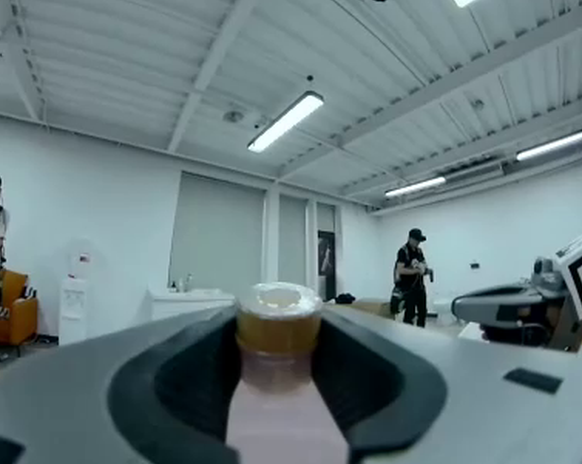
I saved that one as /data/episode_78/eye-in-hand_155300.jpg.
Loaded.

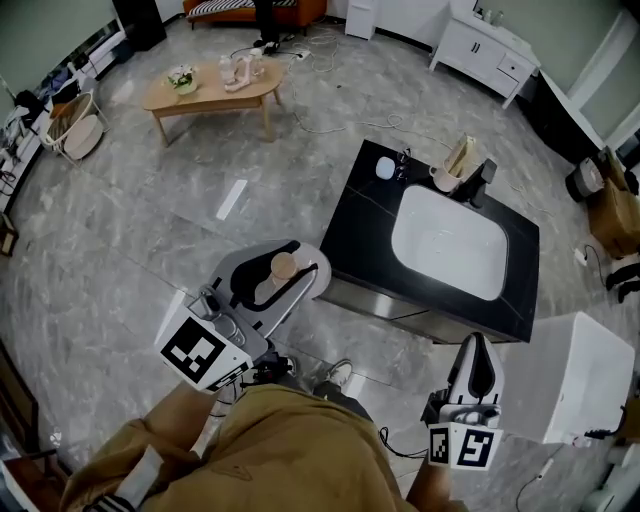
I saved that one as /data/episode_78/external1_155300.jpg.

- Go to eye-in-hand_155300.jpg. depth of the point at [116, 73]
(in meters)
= 1.50
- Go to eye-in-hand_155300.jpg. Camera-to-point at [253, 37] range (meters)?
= 1.37
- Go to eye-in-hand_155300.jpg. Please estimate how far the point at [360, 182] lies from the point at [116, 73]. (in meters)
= 4.20
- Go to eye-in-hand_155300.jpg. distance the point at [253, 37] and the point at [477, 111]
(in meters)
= 2.65
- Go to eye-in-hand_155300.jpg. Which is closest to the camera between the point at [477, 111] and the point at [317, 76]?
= point at [317, 76]
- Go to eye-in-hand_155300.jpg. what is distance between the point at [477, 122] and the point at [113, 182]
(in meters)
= 4.74
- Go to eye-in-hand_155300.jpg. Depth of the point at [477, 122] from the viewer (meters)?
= 2.36
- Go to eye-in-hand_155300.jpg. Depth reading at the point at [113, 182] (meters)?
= 2.44
